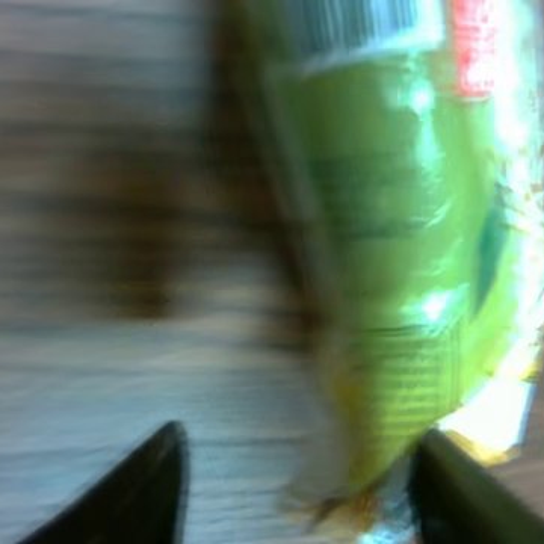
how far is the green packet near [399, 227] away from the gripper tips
1.8 inches

